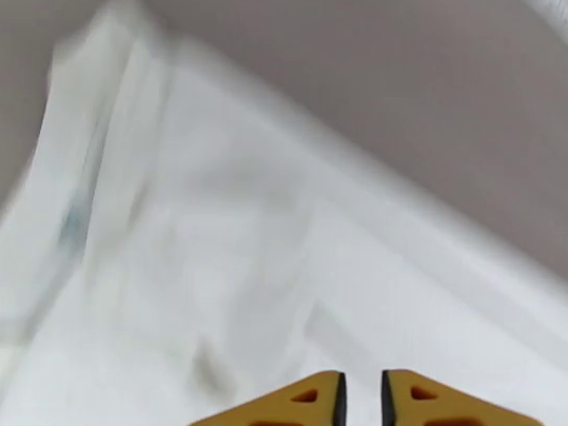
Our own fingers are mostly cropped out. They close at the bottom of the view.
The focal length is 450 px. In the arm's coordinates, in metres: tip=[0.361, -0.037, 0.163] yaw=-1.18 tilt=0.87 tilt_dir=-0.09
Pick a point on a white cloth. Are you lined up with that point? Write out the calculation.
White cloth: pixel (254, 257)
Spot straight below the gripper: (213, 336)
Gap right in the image: about 0.023 m
Gap up in the image: about 0.045 m
Image right, in the arm's axes = (cos(yaw), sin(yaw)) = (cos(-1.18), sin(-1.18)) = (0.381, -0.925)
Image up, in the arm's axes = (-sin(yaw), cos(yaw)) = (0.925, 0.381)
Move = gap right * image right + gap up * image up = 0.023 * (0.381, -0.925) + 0.045 * (0.925, 0.381) = (0.050, -0.004) m
Target = tip + move = (0.361, -0.037) + (0.050, -0.004) = (0.411, -0.041) m
Length of the move = sqrt(0.050^2 + (-0.004)^2) = 0.050 m
Lined up (within 0.02 m)? 0.050 >= 0.02, so no
